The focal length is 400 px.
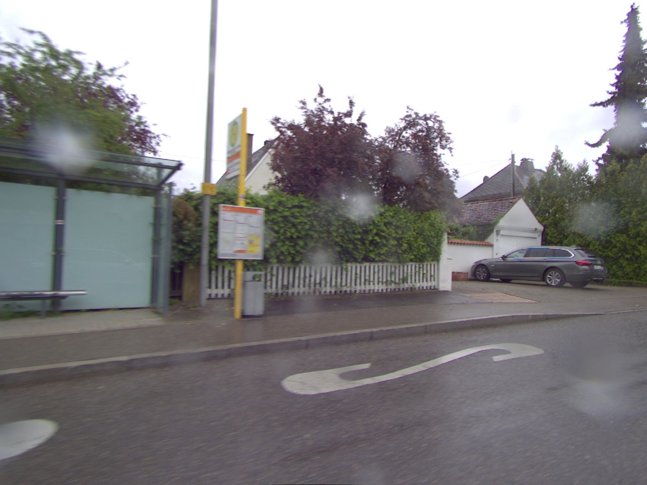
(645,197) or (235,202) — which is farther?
(645,197)

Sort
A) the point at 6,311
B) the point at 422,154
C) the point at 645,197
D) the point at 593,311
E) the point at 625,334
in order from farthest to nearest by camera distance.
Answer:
1. the point at 645,197
2. the point at 422,154
3. the point at 593,311
4. the point at 625,334
5. the point at 6,311

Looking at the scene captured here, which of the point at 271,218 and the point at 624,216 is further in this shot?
the point at 624,216

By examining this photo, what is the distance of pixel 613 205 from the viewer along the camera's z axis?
1848 cm

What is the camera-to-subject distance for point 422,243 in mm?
10421

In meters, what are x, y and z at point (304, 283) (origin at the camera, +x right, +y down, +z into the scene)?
(-0.43, 0.89, 9.03)

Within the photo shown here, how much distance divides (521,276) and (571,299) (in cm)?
452

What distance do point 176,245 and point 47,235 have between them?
2.00 metres

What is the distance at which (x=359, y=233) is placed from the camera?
962 centimetres

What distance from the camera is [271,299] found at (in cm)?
863

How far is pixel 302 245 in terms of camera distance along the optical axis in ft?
29.1

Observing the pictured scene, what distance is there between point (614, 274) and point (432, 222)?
12701mm

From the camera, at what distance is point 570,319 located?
823cm

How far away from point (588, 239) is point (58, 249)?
20.7m

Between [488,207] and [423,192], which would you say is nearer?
[423,192]

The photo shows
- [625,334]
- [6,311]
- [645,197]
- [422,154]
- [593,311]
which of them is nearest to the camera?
[6,311]

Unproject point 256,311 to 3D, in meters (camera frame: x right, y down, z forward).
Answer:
(-1.11, 1.10, 6.59)

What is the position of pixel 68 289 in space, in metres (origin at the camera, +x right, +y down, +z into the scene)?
(-4.23, 0.75, 6.54)

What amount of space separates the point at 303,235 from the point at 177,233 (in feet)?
8.78

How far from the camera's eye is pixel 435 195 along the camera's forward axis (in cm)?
1084

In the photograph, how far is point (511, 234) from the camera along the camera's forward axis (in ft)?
64.9

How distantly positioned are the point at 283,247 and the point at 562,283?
38.7 ft

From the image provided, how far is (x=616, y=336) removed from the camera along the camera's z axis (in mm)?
6920
